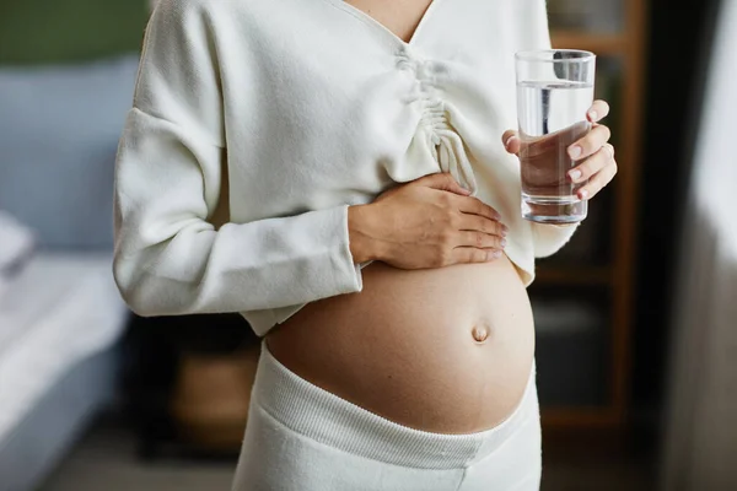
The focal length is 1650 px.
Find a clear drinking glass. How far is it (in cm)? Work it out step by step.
Pixel: (553, 130)
Edge pixels: (548, 222), (555, 49)
Span in the image = √((555 − 548)² + (222 − 49)²) = 173 px
True span ≈ 14.8 cm
Depth = focal length × true span / span in the image = 1650 × 14.8 / 173 = 141.2 cm
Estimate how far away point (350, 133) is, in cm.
146.4
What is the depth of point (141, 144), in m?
1.449
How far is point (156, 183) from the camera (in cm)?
145.5
